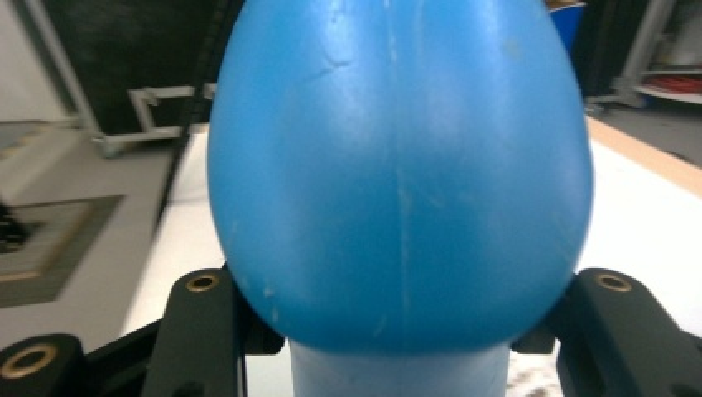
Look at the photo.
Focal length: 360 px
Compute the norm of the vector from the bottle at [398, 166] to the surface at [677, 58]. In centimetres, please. 326.8 centimetres
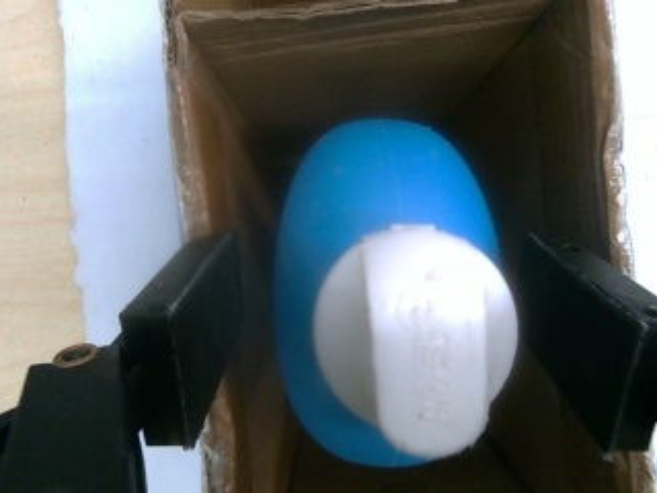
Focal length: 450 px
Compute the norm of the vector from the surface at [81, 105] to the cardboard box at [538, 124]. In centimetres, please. 27.0 centimetres
